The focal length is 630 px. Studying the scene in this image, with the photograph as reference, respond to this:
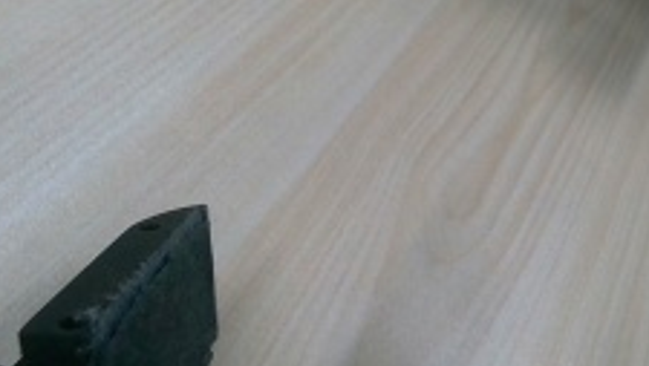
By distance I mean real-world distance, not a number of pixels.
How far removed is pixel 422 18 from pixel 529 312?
92 mm

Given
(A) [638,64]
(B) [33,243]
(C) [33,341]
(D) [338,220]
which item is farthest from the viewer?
(A) [638,64]

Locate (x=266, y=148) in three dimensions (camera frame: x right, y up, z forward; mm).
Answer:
(-12, 8, 141)

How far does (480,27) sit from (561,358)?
0.347 feet

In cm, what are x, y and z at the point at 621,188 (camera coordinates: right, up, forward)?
(9.0, -0.2, 18.1)

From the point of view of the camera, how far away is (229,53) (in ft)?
0.498

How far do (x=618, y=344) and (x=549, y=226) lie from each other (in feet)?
0.113

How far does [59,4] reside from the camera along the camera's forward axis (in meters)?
0.142

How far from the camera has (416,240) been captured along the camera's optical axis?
143 mm

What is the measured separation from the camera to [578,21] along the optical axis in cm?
21.9

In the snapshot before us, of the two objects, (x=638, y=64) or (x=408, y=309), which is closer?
(x=408, y=309)

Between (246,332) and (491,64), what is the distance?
115mm

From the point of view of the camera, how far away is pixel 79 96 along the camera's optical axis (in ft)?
0.432

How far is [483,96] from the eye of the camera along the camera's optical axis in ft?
0.585

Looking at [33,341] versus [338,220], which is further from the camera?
[338,220]

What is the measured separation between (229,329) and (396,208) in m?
0.050

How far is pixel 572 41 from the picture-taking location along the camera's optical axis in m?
0.211

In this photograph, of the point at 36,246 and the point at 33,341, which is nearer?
the point at 33,341

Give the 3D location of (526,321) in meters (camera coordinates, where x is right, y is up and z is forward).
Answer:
(0.048, -0.033, 0.143)

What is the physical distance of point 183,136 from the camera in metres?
0.136

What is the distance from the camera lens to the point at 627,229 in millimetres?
173

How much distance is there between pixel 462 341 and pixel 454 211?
0.109ft

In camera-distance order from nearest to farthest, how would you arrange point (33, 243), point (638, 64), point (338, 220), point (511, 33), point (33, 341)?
point (33, 341)
point (33, 243)
point (338, 220)
point (511, 33)
point (638, 64)
